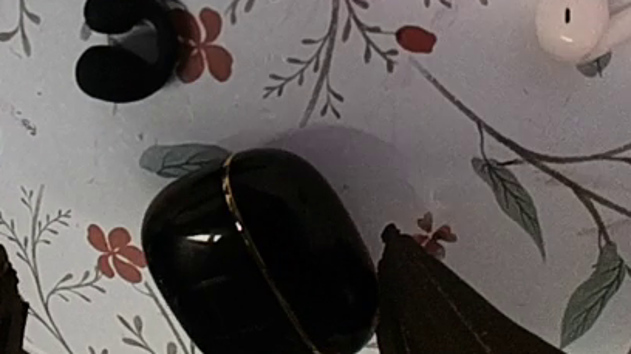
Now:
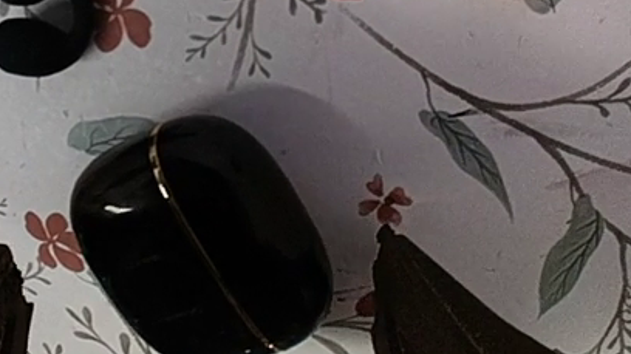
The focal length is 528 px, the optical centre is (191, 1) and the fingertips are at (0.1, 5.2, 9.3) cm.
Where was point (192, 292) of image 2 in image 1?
[256, 311]
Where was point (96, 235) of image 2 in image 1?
[164, 253]
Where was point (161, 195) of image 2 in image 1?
[232, 220]
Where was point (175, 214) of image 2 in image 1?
[244, 238]
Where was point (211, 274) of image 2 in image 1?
[275, 300]
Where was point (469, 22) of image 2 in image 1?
[524, 81]
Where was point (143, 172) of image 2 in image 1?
[215, 198]
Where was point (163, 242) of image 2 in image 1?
[231, 264]
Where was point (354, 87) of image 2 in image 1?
[416, 132]
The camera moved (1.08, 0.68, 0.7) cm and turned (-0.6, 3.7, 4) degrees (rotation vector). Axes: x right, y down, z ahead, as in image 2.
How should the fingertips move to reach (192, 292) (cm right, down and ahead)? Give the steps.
Same point in image 1: (256, 311)
Lens distortion: too large to triangulate
Depth by eye: about 7.7 cm
Right of the camera: about 0.0 cm
Down from the camera: about 4.7 cm
From the fingertips = (right, down, depth) - fingertips = (0.0, 4.7, 7.7) - (0.1, 5.2, 9.3) = (-0.1, -0.5, -1.6) cm
If I closed now, would that point be between the fingertips? maybe
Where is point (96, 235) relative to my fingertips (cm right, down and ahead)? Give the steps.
Same point in image 1: (164, 253)
Lens distortion: too large to triangulate
Depth by eye: about 8.0 cm
Right of the camera: about -1.6 cm
Down from the camera: about 3.8 cm
From the fingertips = (right, down, depth) - fingertips = (-1.6, 3.8, 8.0) - (0.1, 5.2, 9.3) = (-1.7, -1.4, -1.3) cm
If I closed now, would that point be between the fingertips? no
